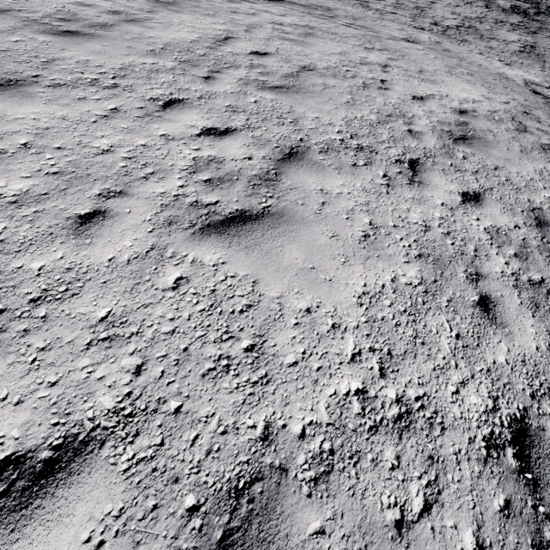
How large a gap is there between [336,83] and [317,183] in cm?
425

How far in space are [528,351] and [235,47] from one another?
8064mm

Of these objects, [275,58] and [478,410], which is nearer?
[478,410]

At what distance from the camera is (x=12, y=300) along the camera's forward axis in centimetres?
200

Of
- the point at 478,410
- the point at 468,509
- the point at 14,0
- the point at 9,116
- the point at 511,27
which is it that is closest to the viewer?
the point at 468,509

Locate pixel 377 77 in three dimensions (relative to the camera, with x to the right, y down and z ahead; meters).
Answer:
(2.78, -5.33, 7.43)

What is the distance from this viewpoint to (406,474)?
5.93 feet

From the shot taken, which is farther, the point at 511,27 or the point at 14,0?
the point at 511,27

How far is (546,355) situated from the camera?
2707mm

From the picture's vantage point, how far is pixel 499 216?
13.8 ft

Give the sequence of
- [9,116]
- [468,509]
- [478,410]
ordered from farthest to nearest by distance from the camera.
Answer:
1. [9,116]
2. [478,410]
3. [468,509]

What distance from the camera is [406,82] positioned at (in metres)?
7.81

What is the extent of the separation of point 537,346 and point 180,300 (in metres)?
3.47

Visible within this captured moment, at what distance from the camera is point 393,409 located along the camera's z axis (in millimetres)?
2055

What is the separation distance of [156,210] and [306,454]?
2.55 m

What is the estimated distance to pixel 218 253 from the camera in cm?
264

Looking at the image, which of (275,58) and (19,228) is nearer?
(19,228)

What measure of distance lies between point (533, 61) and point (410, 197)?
1175 inches

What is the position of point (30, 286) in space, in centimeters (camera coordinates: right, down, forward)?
(-186, 9, 209)

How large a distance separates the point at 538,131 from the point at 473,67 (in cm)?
948

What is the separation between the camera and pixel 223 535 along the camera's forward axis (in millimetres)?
1456

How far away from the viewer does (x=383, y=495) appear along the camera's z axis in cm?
171

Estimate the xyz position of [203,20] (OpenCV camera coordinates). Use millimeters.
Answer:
(-1974, -7011, 7566)
